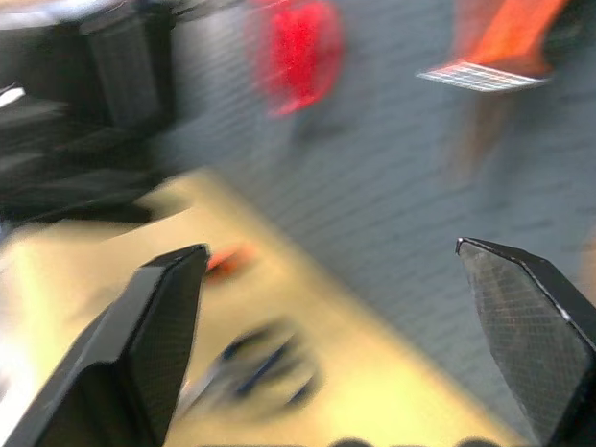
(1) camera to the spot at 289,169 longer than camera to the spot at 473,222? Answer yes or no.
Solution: yes
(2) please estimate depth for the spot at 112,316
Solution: about 7.0 cm
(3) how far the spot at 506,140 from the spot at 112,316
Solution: about 22.1 cm
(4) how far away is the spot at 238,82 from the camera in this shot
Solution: about 42.1 cm
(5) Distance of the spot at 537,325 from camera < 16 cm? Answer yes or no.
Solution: yes
